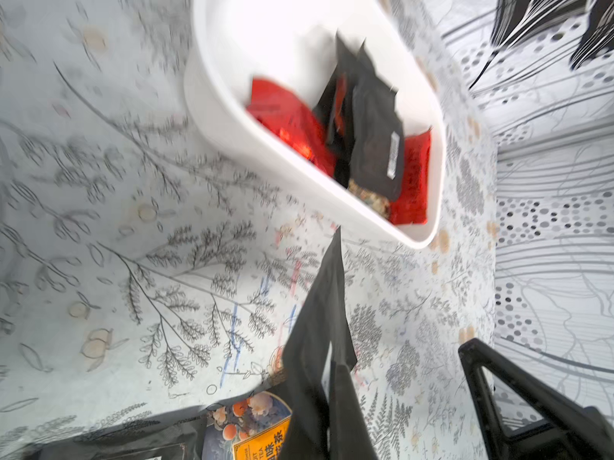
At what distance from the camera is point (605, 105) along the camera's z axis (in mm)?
505

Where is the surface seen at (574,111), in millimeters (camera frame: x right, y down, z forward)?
(591, -245, 536)

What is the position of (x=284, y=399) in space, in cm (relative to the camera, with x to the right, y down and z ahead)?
(-1.5, 11.5, 18.7)

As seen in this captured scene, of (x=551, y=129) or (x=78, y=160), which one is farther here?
(x=551, y=129)

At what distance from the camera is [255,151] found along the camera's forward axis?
15.2cm

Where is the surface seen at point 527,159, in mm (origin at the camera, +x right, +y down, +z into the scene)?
(577, -173, 643)

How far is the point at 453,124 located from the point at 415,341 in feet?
1.220

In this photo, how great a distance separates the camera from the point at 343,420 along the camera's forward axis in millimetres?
66

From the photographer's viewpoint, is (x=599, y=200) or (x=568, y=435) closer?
(x=568, y=435)

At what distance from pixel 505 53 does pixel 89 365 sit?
2.298 feet

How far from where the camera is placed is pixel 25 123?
130 mm

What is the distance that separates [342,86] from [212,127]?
0.103m

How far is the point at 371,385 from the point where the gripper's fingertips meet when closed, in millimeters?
212

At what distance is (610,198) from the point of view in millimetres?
506

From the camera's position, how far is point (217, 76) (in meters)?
0.120

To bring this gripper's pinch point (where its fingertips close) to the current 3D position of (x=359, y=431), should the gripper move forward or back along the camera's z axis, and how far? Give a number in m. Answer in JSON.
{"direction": "back", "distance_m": 0.033}

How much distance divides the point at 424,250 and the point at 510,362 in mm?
206

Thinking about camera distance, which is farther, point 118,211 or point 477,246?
point 477,246

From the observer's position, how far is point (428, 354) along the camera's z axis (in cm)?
35.1

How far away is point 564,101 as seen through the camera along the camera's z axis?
0.522 metres

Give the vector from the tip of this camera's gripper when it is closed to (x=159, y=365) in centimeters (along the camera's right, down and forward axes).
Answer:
(-9.1, 2.2, 6.0)

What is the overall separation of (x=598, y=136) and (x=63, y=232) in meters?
0.886

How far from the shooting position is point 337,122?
195mm

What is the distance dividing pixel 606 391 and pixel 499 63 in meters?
0.610

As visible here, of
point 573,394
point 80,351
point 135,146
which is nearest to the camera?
point 80,351

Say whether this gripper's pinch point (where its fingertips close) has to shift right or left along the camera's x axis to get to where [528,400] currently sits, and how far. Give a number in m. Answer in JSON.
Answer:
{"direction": "right", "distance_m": 0.135}

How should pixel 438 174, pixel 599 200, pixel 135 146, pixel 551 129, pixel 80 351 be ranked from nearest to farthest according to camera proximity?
pixel 80 351, pixel 135 146, pixel 438 174, pixel 599 200, pixel 551 129
